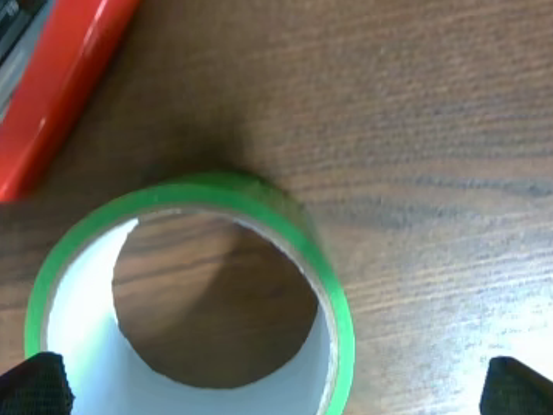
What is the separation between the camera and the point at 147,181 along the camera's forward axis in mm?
177

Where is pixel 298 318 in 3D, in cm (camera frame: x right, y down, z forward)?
(0.8, 4.0, 18.4)

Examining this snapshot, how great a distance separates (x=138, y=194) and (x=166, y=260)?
0.058 m

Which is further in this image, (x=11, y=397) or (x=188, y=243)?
(x=188, y=243)

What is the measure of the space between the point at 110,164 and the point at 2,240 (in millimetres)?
49

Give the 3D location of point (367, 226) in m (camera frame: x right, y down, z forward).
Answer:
(0.032, 0.007, 0.178)

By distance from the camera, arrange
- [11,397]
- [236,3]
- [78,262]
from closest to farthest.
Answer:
[11,397], [78,262], [236,3]

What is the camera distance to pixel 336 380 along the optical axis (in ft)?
0.438

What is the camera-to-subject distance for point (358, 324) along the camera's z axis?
0.605 feet

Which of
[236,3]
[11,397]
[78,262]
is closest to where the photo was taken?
[11,397]

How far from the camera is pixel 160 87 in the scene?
0.172 metres

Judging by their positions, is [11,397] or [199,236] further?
[199,236]

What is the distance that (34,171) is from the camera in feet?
0.543

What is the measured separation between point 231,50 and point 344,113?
4.4 centimetres

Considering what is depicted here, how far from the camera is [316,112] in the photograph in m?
0.172

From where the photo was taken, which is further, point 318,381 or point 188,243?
point 188,243

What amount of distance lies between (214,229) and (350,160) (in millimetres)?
54

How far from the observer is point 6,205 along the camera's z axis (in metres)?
0.180

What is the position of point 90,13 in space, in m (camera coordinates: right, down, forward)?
(-0.055, -0.058, 0.148)

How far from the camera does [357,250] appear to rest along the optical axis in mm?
180

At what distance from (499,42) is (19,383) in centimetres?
16.7

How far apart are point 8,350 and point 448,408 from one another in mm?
166

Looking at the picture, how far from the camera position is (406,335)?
184mm
